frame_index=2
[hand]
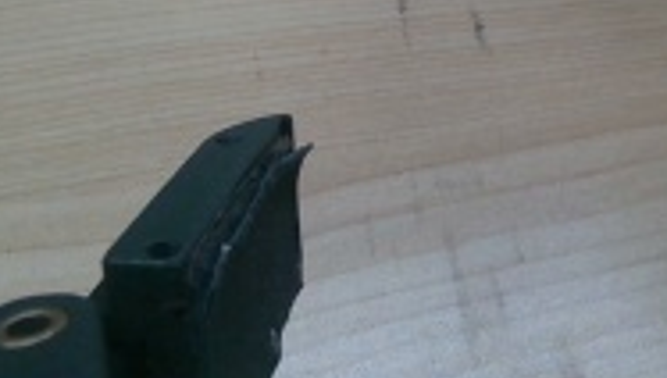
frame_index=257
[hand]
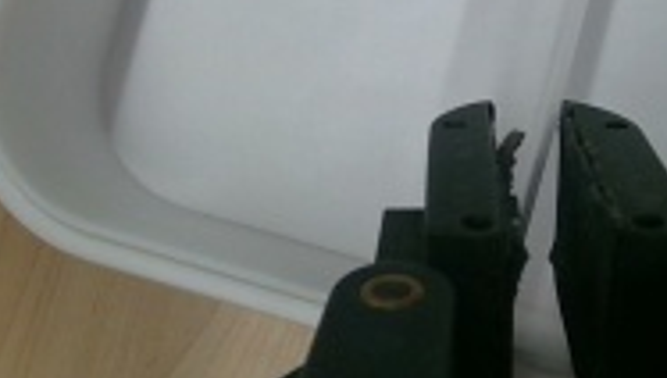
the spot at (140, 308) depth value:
24.7 cm.
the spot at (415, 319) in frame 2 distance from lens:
18.5 cm.
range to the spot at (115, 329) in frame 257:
24.8 cm.
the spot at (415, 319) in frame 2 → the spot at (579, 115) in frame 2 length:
7.2 cm.
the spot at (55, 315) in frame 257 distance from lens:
25.2 cm.
